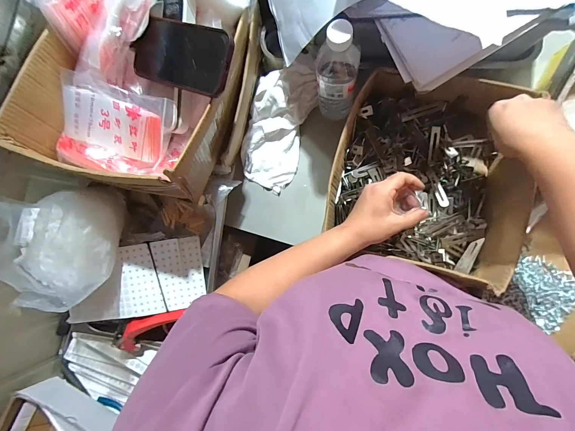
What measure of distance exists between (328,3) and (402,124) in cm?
24.3

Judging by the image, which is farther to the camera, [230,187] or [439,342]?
[230,187]

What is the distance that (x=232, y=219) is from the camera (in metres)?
0.602

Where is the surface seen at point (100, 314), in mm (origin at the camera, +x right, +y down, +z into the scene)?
(-341, 180, 534)

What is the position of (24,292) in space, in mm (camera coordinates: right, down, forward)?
(-326, 96, 363)

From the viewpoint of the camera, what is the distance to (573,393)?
0.660 feet

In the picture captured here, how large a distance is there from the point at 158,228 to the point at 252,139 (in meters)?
0.249

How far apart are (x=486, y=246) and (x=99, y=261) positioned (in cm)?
62.2

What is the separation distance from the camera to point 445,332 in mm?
249

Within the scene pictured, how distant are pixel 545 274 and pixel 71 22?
33.15 inches

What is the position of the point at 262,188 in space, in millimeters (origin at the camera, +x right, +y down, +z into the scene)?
(-51, -55, 594)

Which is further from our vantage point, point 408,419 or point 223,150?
point 223,150

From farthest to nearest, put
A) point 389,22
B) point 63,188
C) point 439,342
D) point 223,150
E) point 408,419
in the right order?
point 63,188 → point 223,150 → point 389,22 → point 439,342 → point 408,419

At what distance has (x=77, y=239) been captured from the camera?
1.435ft

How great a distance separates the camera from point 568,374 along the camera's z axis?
215mm

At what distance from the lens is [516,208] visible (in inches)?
16.77

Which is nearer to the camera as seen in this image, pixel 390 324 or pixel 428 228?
pixel 390 324

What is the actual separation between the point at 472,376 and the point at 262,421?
0.515 feet

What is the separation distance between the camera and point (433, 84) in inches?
16.36

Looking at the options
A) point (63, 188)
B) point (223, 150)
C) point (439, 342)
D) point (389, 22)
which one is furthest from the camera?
point (63, 188)

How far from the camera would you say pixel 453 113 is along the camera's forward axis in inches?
19.99

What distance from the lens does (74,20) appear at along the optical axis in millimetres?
422

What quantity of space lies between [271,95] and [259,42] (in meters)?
0.098
